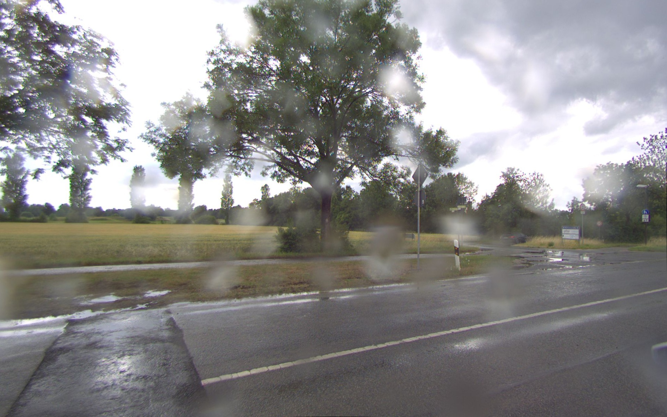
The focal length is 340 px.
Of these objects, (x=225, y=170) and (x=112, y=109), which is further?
(x=225, y=170)

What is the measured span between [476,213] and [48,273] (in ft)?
216

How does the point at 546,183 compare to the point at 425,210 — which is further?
the point at 425,210

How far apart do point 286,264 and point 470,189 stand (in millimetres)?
58004

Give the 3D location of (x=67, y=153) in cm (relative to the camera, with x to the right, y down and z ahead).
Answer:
(-1097, -228, 1398)

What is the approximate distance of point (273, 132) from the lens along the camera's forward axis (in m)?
14.8

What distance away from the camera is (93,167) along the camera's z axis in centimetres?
1640

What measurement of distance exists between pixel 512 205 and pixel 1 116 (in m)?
54.5

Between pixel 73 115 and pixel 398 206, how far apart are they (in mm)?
62345

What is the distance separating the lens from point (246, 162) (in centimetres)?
2180

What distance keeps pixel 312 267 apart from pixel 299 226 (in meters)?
6.95

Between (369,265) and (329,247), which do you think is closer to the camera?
(369,265)

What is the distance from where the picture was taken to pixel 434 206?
6443cm

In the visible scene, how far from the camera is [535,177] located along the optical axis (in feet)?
176

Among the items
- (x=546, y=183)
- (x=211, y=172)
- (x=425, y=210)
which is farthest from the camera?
(x=425, y=210)

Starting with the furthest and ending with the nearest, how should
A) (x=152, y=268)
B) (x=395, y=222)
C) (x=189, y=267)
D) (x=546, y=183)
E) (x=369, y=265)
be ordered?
(x=395, y=222), (x=546, y=183), (x=369, y=265), (x=189, y=267), (x=152, y=268)

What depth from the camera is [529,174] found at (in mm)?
54892

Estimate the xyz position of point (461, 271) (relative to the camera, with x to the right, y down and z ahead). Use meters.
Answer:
(3.65, 1.70, 9.96)

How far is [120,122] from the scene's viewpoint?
53.6 ft

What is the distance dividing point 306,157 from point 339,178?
6.42 ft

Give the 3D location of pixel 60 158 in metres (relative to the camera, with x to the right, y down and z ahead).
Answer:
(-10.97, -1.99, 13.63)

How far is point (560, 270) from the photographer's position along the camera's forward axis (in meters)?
10.6

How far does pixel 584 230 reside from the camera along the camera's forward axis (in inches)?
2127
